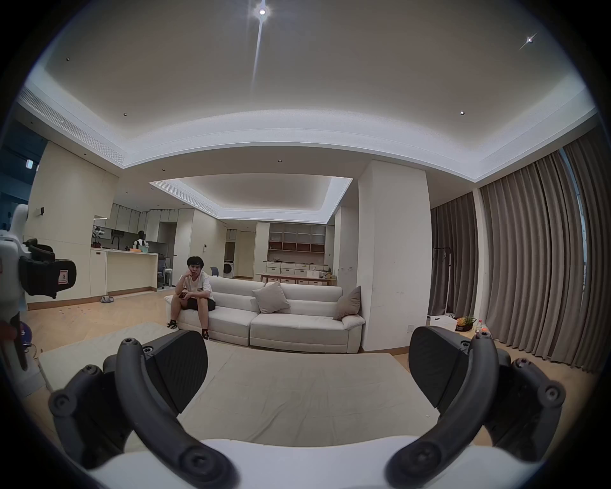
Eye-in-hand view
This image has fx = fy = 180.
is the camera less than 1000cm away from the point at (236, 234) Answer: yes
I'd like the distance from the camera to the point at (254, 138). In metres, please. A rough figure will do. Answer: roughly 1.83m
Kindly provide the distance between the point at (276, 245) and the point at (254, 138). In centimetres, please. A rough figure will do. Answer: roughly 431cm
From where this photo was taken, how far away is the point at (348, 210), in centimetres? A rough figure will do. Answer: roughly 399cm
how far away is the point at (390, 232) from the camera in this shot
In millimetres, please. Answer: roughly 1892mm
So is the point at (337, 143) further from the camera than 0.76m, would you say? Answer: yes
